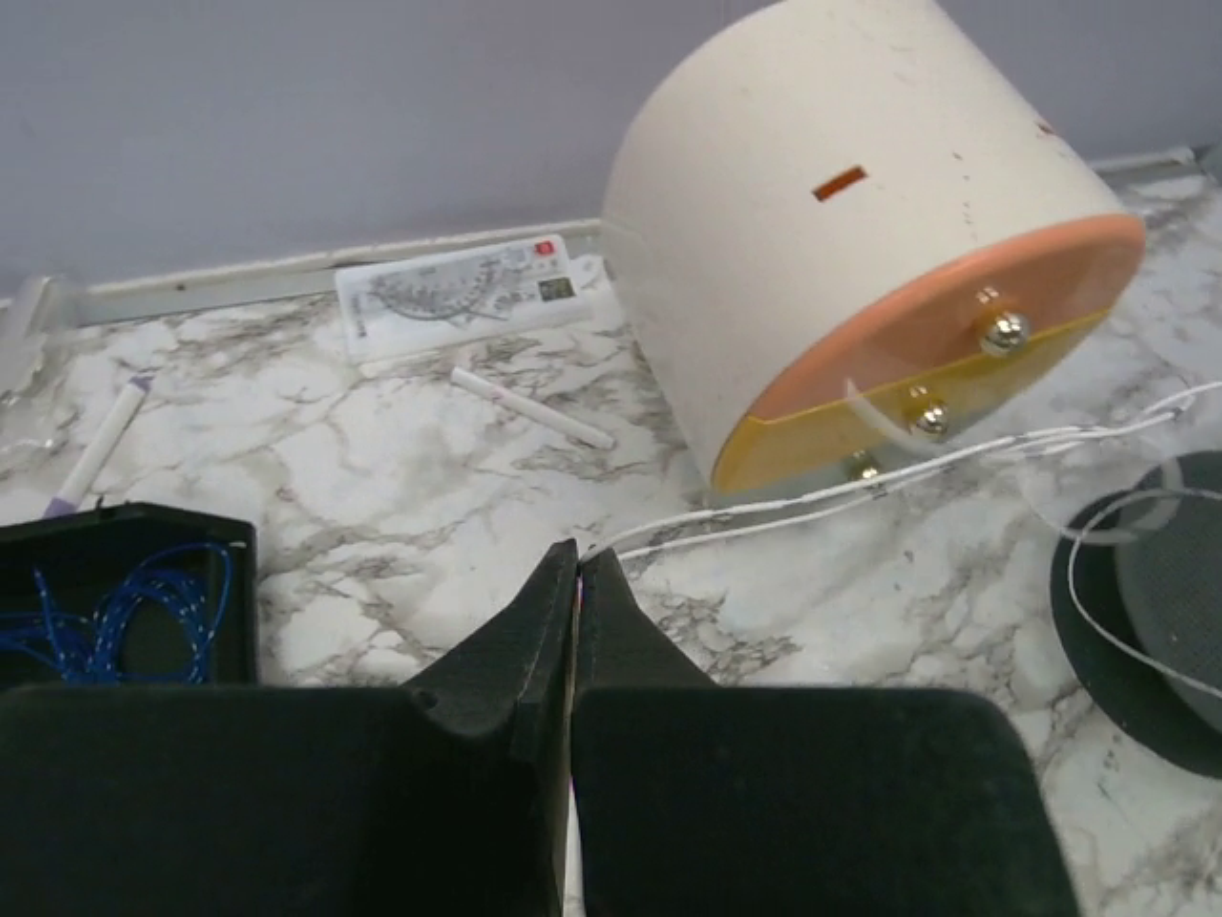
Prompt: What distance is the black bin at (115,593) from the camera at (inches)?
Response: 17.1 in

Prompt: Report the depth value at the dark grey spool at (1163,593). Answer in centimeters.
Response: 44.2 cm

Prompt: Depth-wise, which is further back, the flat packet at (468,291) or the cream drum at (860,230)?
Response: the flat packet

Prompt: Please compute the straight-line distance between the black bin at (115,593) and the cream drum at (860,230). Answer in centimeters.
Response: 44.9 cm

